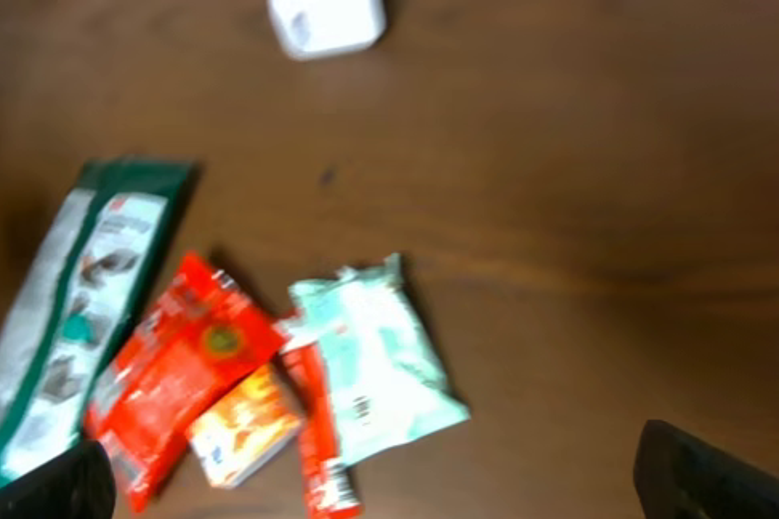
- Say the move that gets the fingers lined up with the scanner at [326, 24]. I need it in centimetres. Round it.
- It needs 3cm to the left and 9cm up.
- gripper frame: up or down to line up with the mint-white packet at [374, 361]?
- Shift down.
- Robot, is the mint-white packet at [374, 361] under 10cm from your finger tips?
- No
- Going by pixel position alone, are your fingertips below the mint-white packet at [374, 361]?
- Yes.
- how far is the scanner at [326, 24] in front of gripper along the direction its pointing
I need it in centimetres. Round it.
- About 43cm.
